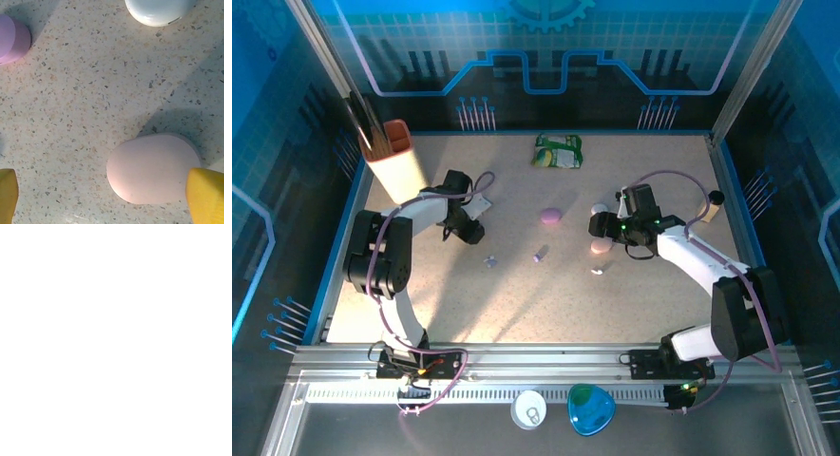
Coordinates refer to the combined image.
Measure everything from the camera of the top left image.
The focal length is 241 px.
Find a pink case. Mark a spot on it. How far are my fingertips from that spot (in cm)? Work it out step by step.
Where the fingertips would meet: at (101, 181), depth ≈ 9.3 cm
Pink case: at (152, 168), depth ≈ 14.4 cm
Forward = object depth - fingertip depth = 14.4 - 9.3 = 5.1 cm
Right of the fingertips ≈ 3.1 cm
Down from the fingertips ≈ 1.1 cm
Total distance = √(forward² + right² + down²) = √(5.1² + 3.1² + 1.1²) = 6.1 cm
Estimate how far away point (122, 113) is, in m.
0.181
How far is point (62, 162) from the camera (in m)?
0.202
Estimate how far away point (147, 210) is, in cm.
17.0
